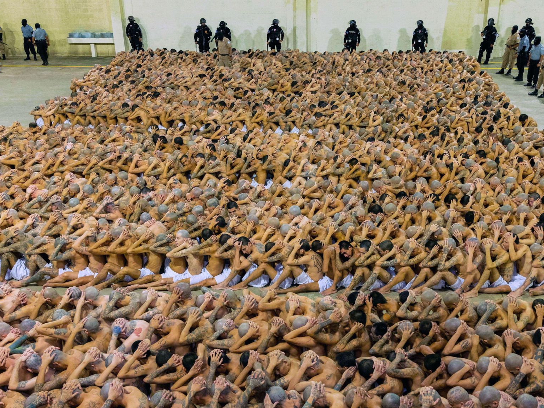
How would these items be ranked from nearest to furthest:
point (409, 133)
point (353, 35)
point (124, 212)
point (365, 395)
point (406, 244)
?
point (365, 395) → point (406, 244) → point (124, 212) → point (409, 133) → point (353, 35)

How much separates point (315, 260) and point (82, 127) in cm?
711

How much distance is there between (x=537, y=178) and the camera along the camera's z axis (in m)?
8.73

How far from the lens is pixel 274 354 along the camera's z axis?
4961 millimetres

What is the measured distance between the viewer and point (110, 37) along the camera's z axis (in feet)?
82.7

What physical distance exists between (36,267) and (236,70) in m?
10.7

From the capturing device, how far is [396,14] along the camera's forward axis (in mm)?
22870

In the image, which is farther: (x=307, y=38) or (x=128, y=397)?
(x=307, y=38)

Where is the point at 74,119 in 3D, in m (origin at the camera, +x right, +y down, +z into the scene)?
(-4.74, -2.03, 12.98)

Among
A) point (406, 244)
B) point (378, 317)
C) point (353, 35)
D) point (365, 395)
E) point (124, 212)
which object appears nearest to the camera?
point (365, 395)

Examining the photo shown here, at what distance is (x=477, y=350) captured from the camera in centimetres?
510

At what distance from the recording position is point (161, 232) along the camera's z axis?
24.4ft

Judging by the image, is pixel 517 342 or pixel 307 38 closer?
pixel 517 342

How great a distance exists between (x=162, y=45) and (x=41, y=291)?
19955 millimetres

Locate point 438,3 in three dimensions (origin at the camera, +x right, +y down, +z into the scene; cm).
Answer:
(722, -868, 2240)

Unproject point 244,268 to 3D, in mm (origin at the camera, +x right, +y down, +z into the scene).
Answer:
(-372, 878, 7211)

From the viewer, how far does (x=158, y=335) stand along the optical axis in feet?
18.2

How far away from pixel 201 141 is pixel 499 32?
1772 cm

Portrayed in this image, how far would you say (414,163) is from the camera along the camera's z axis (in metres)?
9.21

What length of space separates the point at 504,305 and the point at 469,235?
5.14 feet

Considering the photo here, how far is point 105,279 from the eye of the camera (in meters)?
7.40

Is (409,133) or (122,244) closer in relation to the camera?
(122,244)

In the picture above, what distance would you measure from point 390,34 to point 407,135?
14.0 metres
